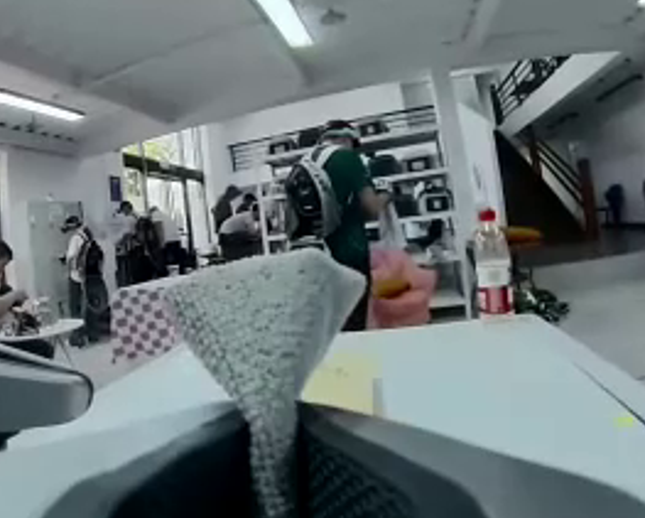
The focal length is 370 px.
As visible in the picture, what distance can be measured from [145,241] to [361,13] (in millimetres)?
4018

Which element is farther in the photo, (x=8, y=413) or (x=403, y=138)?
(x=403, y=138)

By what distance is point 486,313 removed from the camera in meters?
0.709

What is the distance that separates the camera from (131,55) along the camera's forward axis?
2946 millimetres

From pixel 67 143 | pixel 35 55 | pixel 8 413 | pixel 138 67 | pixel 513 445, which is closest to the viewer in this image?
pixel 8 413

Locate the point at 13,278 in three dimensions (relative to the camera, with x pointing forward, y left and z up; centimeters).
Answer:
(398.1, 410.5, -36.9)

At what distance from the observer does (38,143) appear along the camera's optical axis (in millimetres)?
4215

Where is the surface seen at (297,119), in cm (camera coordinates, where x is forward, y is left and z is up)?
(555.5, 36.1, 220.5)

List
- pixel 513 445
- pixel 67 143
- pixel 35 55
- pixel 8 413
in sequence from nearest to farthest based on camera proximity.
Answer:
pixel 8 413 → pixel 513 445 → pixel 35 55 → pixel 67 143

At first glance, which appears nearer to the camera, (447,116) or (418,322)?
(418,322)

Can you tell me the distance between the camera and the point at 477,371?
22.31 inches

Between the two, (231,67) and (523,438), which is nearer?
(523,438)

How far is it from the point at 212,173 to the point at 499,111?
5.000m

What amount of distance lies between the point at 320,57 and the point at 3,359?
433.1cm

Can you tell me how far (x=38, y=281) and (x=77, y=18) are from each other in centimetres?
340.3

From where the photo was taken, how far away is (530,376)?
20.12 inches

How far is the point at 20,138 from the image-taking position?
3966 mm

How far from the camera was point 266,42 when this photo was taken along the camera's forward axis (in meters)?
3.245

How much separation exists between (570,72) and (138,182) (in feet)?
22.017

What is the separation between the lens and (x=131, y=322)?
2.635m

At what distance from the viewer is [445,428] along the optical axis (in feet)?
1.407

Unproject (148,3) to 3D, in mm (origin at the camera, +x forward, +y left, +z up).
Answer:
(2267, 1324, 1978)

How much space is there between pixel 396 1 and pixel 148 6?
2.171 metres
